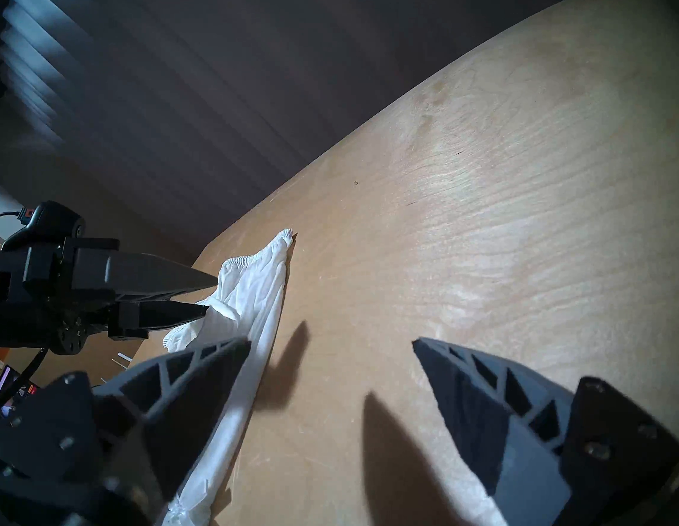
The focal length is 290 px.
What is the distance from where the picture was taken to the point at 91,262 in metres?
0.15

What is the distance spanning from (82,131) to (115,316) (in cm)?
213.8

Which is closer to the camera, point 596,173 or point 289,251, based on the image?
point 596,173

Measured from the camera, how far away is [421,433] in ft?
0.37

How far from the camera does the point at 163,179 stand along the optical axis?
1662mm

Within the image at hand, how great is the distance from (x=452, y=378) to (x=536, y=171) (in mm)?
125

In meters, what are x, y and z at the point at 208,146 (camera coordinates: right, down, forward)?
(-0.637, -0.566, 1.342)

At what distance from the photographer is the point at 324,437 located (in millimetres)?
143

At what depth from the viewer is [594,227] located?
0.11 meters

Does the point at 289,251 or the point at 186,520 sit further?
the point at 289,251

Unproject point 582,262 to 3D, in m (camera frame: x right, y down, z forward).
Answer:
(0.096, 0.000, 0.104)

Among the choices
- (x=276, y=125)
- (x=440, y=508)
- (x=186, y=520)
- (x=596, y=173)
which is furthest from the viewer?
(x=276, y=125)

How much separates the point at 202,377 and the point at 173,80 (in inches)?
56.90

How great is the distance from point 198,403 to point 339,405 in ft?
0.29

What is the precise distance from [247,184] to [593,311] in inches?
60.94

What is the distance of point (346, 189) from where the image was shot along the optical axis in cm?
32.6

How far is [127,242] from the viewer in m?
2.08

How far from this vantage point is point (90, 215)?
1925mm

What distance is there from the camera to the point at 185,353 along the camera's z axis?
8.8cm

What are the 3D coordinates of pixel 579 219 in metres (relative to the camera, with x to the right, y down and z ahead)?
(0.105, -0.019, 0.114)

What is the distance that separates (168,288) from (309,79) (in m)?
1.01

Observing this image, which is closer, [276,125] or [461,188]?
[461,188]

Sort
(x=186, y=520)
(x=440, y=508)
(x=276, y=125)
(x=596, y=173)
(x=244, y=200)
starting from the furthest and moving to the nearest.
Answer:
(x=244, y=200), (x=276, y=125), (x=186, y=520), (x=596, y=173), (x=440, y=508)
